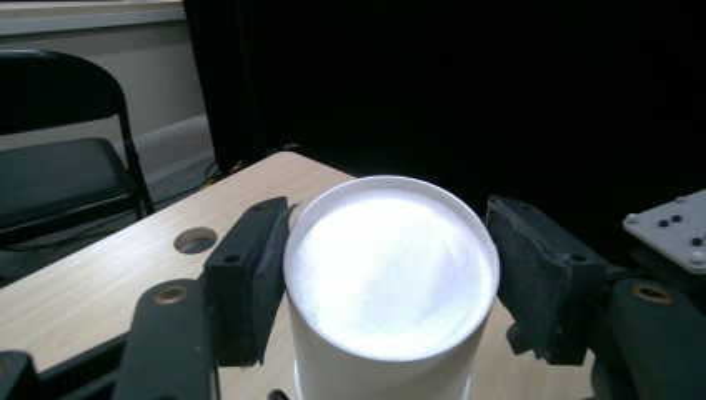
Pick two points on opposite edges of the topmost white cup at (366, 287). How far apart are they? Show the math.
Actual size ≈ 4.8 cm
Endpoints: (287, 287), (497, 287)
Apparent size = 497 − 287 = 210 px
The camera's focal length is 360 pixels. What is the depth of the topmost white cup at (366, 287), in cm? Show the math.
Depth = focal length × actual size / apparent size = 360 × 4.8 / 210 = 8.2 cm
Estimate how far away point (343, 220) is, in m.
0.10
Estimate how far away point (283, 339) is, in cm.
33.9
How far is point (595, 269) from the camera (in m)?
0.07
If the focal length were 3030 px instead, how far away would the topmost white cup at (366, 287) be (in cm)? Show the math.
Depth = focal length × actual size / apparent size = 3030 × 4.8 / 210 = 69.3 cm
